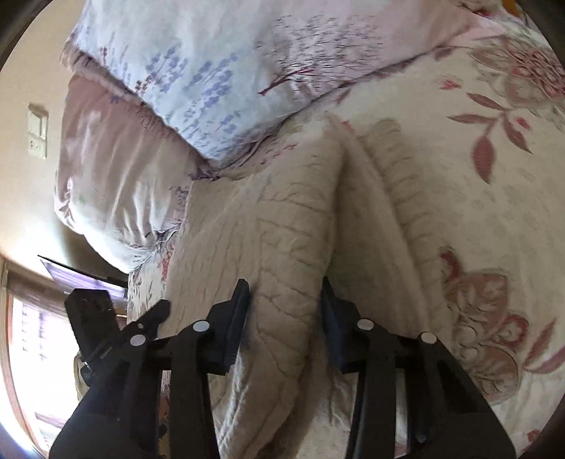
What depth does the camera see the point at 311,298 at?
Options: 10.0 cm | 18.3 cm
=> 10.0 cm
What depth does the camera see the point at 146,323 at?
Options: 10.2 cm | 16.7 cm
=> 16.7 cm
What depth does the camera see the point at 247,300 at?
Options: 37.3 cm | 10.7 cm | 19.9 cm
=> 10.7 cm
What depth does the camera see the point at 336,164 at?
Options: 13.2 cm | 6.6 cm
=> 13.2 cm
